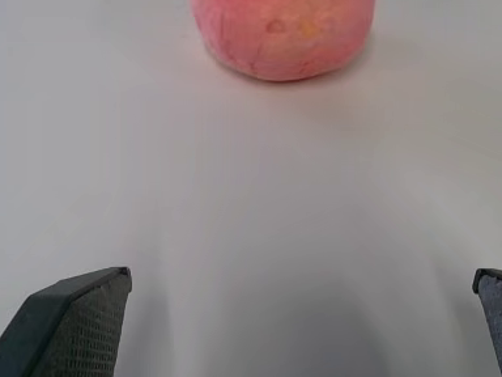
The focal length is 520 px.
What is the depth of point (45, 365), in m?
0.067
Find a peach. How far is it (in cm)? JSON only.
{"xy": [284, 5], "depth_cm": 16.0}
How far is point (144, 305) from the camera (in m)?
0.126
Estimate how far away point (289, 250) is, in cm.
13.8
